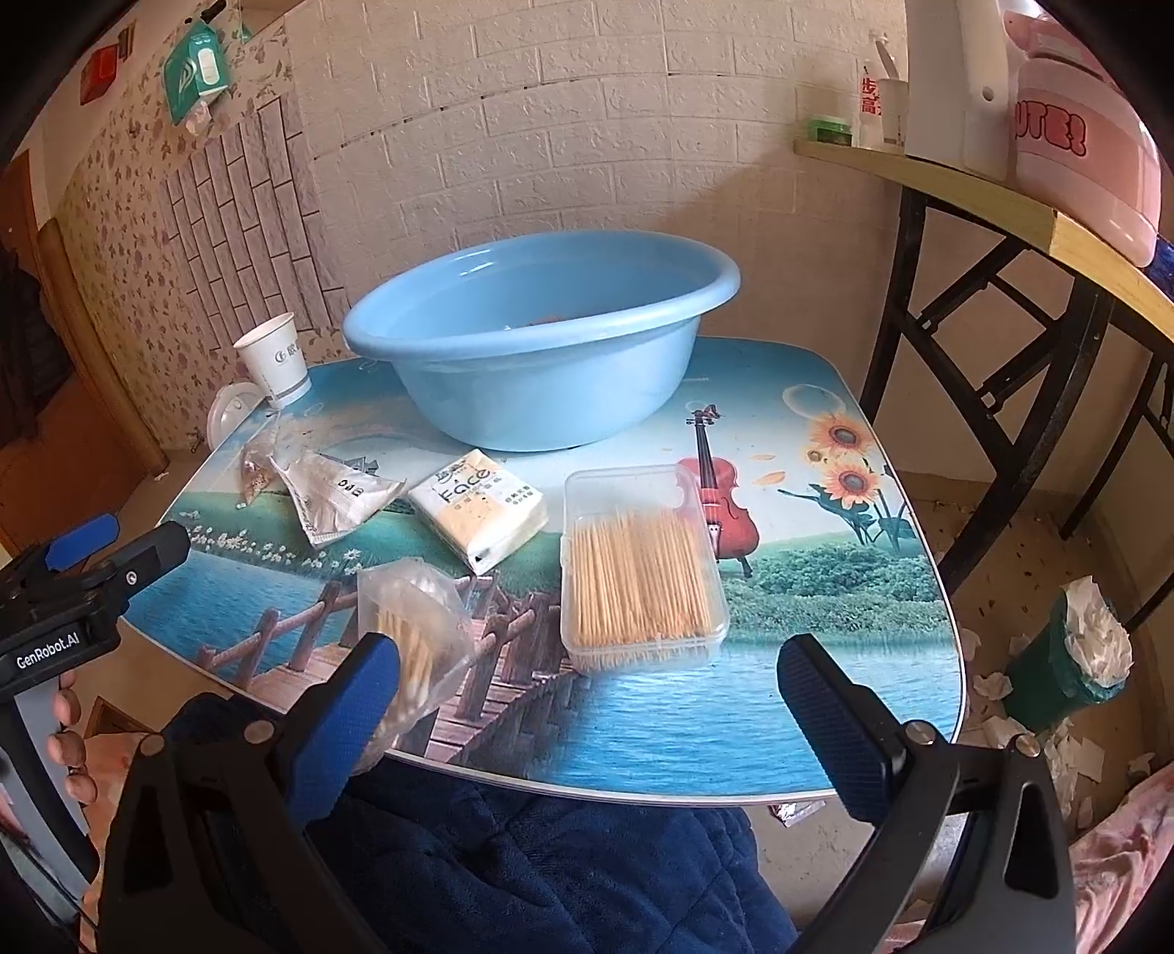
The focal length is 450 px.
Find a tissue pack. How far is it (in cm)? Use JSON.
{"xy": [481, 507], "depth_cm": 20.7}
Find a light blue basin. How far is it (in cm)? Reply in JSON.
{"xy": [544, 331], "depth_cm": 17.1}
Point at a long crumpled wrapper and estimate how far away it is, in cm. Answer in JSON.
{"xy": [331, 496], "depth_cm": 20.1}
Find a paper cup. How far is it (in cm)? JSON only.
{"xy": [276, 360], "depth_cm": 34.3}
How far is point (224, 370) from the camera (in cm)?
100.4
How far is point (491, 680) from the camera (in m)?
0.168
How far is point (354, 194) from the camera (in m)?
0.622
